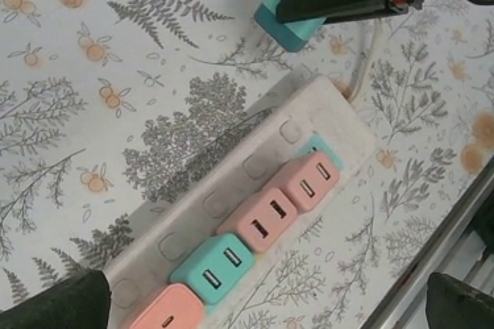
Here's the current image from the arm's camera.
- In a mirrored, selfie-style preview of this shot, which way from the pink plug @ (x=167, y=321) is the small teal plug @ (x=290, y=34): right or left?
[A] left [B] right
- A
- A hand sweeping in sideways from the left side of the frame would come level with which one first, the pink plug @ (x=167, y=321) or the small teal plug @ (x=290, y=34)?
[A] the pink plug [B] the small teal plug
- A
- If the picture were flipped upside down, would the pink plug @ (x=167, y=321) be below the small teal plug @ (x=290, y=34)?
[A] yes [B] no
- B
